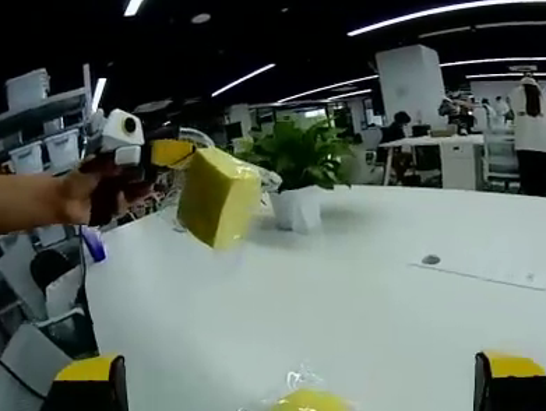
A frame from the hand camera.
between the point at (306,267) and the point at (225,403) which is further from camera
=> The point at (306,267).
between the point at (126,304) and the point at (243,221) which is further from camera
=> The point at (126,304).
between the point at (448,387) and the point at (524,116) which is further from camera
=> The point at (524,116).
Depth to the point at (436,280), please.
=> 18.0 in.
